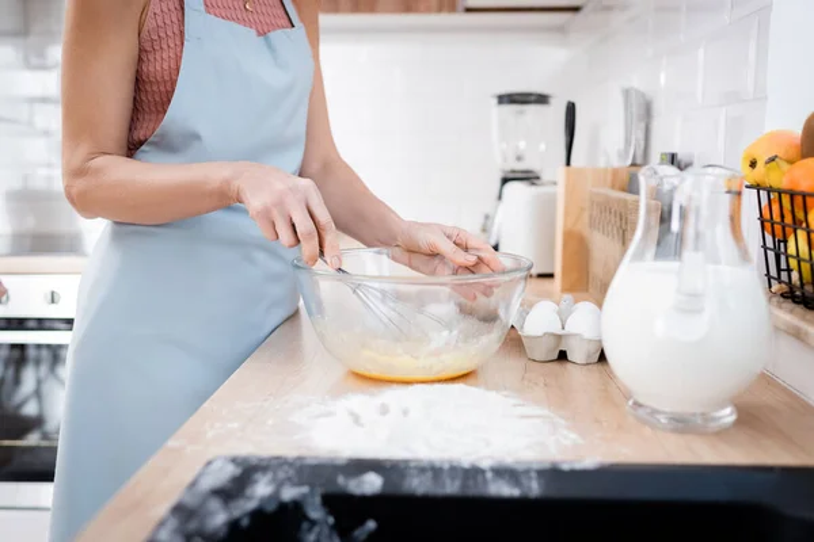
Which one is more in the foreground, the glass milk jug at (687, 304) or the white toaster at (529, 222)? Use a full sentence. Answer: Of the glass milk jug at (687, 304) and the white toaster at (529, 222), the lower depth value goes to the glass milk jug.
How far do you reckon the cardboard egg carton at (558, 338) is from the clear glass bowl at (410, 315)? Round it. Use a full sentence. Answer: The cardboard egg carton at (558, 338) and the clear glass bowl at (410, 315) sit about 0.2 m from each other.
checking depth order, the clear glass bowl at (410, 315) or the wooden utensil holder at (579, 222) nearer the camera? Use a full sentence. Answer: For the clear glass bowl at (410, 315) versus the wooden utensil holder at (579, 222), closer to the camera is the clear glass bowl.
Which one is more in the foreground, the point at (50, 155) or the point at (178, 81)? Use a full sentence. Answer: Comparing how far the point at (50, 155) and the point at (178, 81) are from the camera, the nearer is the point at (178, 81).
Estimate the real-world distance between the wooden utensil holder at (579, 222) and the white toaster at (529, 222). Round it. Use a full sentence. Answer: Measured in 3D, the distance from the wooden utensil holder at (579, 222) to the white toaster at (529, 222) is 0.2 m.
what is distance of the cardboard egg carton at (558, 338) to the camera
Round it. Use a full sentence. Answer: Measured from the camera, the cardboard egg carton at (558, 338) is 1.4 m away.
